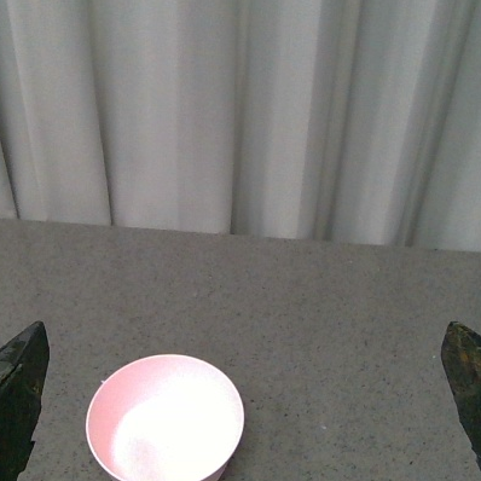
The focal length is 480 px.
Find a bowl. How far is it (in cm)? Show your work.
Location: (164, 419)
Edge pixels: (100, 388), (225, 463)
Size in the image = sqrt((225 - 100)^2 + (463 - 388)^2) = 146 px
Real size ≈ 11.8 cm
Depth = focal length * real size / size in the image = 480 * 11.8 / 146 = 38.8 cm
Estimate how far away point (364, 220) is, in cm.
68.3
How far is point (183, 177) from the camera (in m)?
0.648
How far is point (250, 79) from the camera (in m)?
0.600
